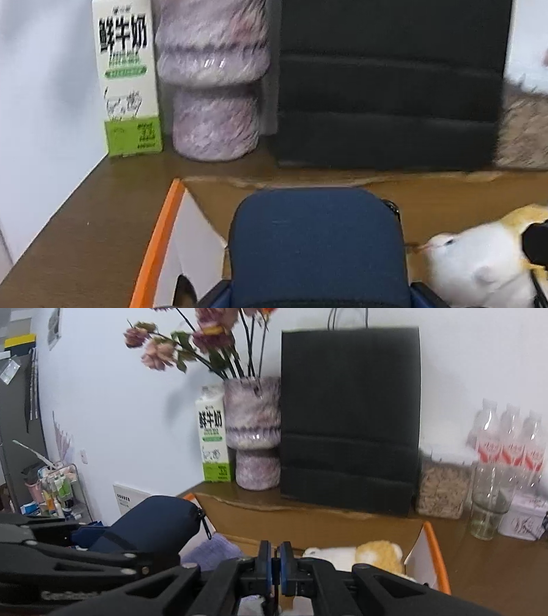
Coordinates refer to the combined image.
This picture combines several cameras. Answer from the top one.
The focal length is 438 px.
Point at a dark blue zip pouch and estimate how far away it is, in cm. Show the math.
Position in the image: (317, 277)
Edges: (228, 299), (411, 297)
Size in pixels = √((411 - 228)² + (299 - 297)²) = 183 px
True size ≈ 5.7 cm
Depth = focal length × true size / size in pixels = 438 × 5.7 / 183 = 13.6 cm
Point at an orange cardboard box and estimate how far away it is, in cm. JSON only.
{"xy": [156, 248], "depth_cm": 23.4}
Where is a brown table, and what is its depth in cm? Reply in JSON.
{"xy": [54, 236], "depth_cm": 35.3}
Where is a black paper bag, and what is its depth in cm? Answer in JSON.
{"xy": [396, 26], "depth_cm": 44.1}
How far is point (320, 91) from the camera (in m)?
0.47
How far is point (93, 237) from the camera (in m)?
0.36
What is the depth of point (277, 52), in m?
0.50
